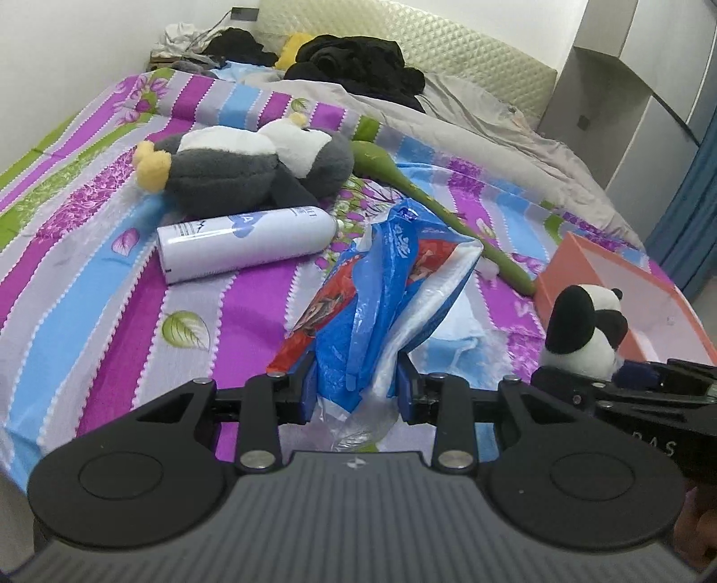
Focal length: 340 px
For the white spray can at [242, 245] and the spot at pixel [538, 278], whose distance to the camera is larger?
the spot at pixel [538, 278]
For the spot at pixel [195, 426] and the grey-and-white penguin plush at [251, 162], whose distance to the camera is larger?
the grey-and-white penguin plush at [251, 162]
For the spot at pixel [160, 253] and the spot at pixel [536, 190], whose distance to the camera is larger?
the spot at pixel [536, 190]
